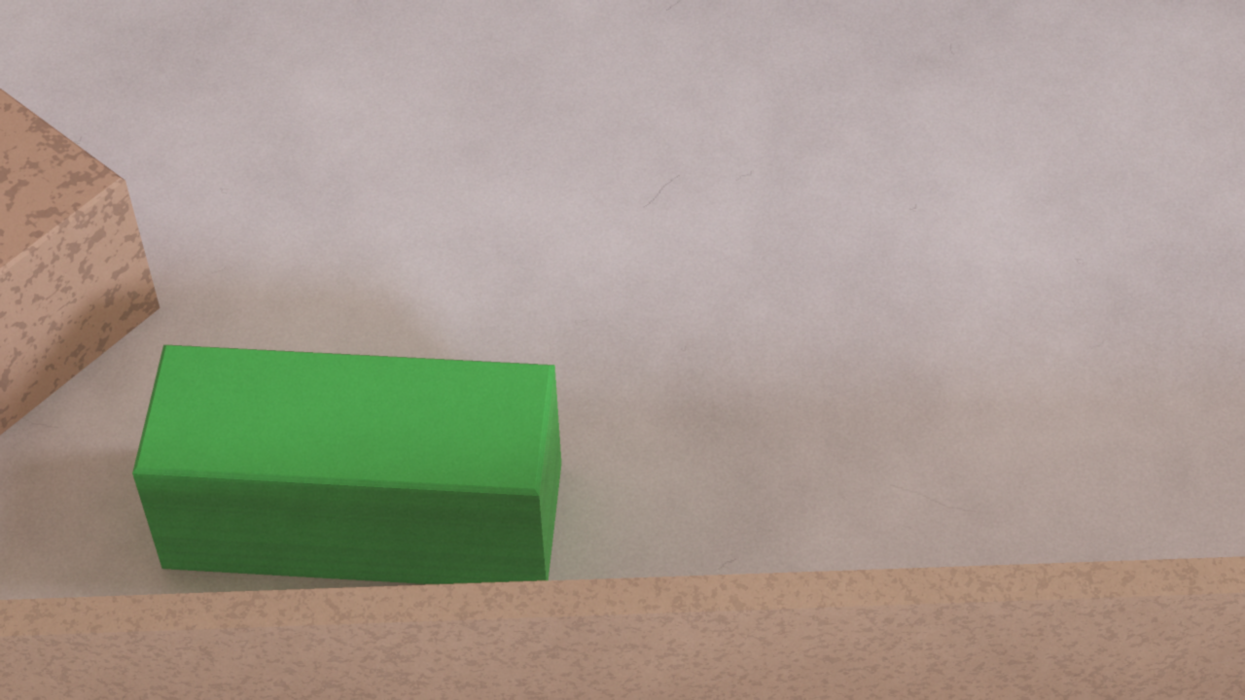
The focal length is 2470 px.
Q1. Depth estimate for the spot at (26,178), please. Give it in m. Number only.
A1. 0.542

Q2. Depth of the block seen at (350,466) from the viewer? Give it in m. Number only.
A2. 0.504

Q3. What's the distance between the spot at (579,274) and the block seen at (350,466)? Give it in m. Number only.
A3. 0.100

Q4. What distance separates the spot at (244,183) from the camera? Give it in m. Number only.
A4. 0.603

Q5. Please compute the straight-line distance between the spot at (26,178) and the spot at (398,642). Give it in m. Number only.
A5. 0.161

